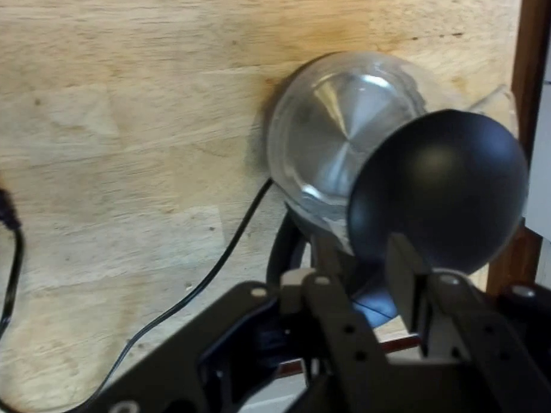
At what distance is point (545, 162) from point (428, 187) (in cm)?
144.9

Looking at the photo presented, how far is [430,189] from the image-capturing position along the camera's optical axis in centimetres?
24.7

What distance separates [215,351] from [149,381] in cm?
1.5

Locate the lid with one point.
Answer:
[438,185]

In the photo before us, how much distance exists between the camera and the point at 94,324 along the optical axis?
47.1cm

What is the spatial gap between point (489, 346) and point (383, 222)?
0.17m

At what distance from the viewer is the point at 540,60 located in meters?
1.39

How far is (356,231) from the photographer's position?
0.26 meters

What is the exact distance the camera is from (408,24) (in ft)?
1.33

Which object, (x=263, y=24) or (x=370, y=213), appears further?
(x=263, y=24)

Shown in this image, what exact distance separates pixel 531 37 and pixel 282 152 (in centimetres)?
135.9

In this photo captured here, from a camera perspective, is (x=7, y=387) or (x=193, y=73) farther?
(x=7, y=387)

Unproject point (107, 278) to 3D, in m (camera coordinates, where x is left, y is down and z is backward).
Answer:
(0.172, 0.074, -0.453)

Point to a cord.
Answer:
[195,290]

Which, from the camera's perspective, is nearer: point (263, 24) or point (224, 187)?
point (263, 24)

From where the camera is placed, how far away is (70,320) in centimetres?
46.4

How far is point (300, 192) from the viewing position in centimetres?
35.9

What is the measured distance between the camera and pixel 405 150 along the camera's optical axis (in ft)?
0.81

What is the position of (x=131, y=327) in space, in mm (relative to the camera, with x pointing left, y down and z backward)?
(156, 132, -482)
